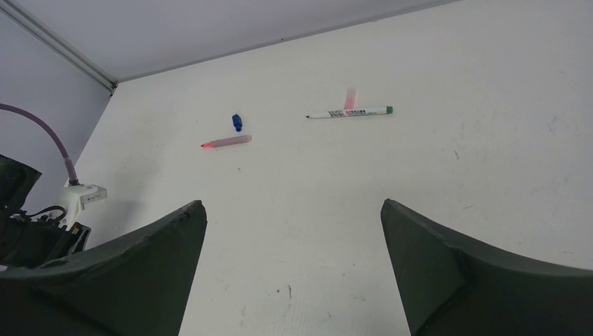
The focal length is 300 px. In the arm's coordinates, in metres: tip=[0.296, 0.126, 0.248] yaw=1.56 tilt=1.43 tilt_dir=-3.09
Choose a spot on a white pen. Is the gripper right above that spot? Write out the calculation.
White pen: pixel (386, 110)
Going straight down, the gripper lands at: (377, 286)
Offset right in the picture ≈ 0.045 m
Offset up in the picture ≈ 0.233 m
Picture right, in the arm's axes = (cos(yaw), sin(yaw)) = (cos(1.56), sin(1.56)) = (0.011, 1.000)
Picture up, in the arm's axes = (-sin(yaw), cos(yaw)) = (-1.000, 0.011)
Move = offset right · picture right + offset up · picture up = 0.045 · (0.011, 1.000) + 0.233 · (-1.000, 0.011) = (-0.233, 0.048) m
New position = tip + move = (0.296, 0.126) + (-0.233, 0.048) = (0.063, 0.174) m
Length of the move = √((-0.233)² + 0.048²) = 0.238 m
Lined up (within 0.02 m)? 0.238 ≥ 0.02, so no
